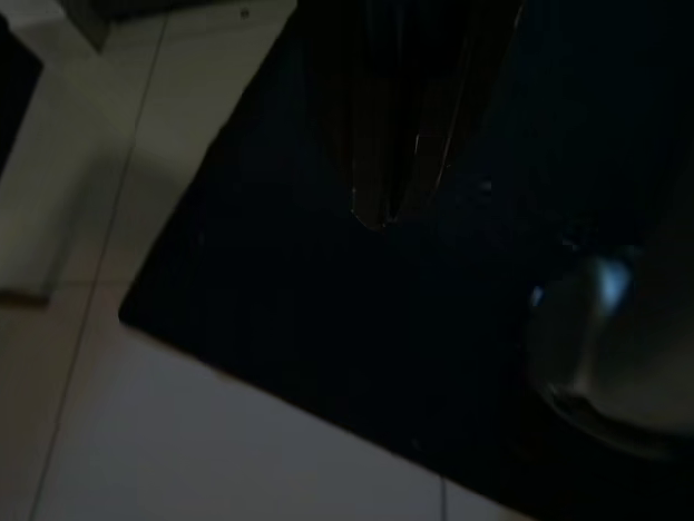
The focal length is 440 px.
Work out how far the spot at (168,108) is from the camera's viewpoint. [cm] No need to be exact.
Roughly 84 cm
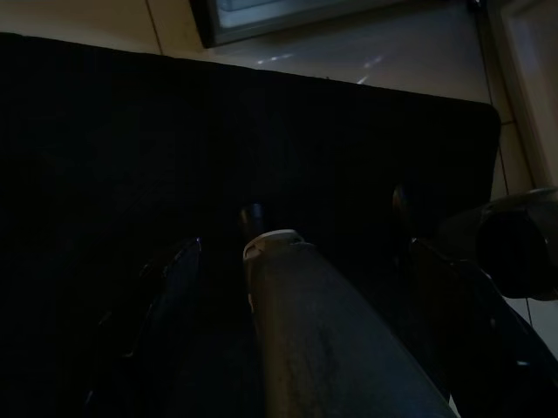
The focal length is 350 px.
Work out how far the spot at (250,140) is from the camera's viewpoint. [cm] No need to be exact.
Roughly 58 cm
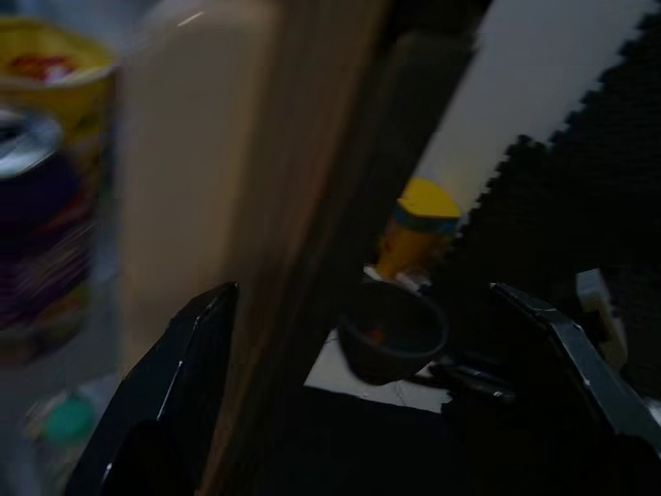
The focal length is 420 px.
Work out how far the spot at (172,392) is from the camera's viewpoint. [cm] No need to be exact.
Roughly 7 cm
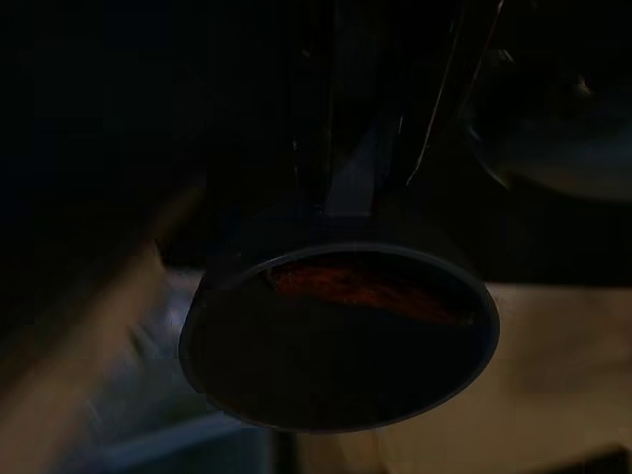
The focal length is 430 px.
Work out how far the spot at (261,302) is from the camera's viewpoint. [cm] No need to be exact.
Roughly 16 cm
